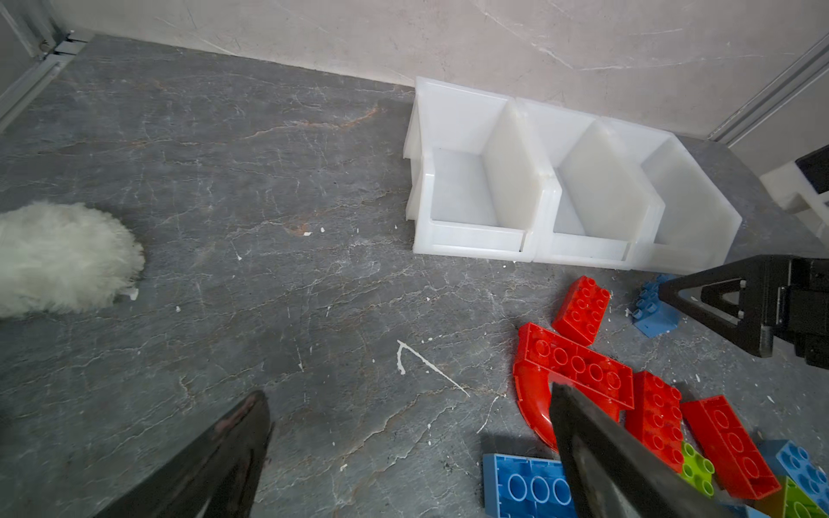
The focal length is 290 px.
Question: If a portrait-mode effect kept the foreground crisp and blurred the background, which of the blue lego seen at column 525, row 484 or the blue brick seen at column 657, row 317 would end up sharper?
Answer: the blue lego

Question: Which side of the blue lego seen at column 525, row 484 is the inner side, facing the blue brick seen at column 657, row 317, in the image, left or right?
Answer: right

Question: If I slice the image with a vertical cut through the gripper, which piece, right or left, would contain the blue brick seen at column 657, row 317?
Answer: right

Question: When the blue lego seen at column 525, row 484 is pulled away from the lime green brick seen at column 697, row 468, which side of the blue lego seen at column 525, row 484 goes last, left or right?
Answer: right

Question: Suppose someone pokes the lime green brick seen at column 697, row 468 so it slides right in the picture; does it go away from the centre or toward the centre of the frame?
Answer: away from the centre

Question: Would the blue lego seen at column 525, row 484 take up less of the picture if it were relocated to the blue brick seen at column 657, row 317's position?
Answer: yes

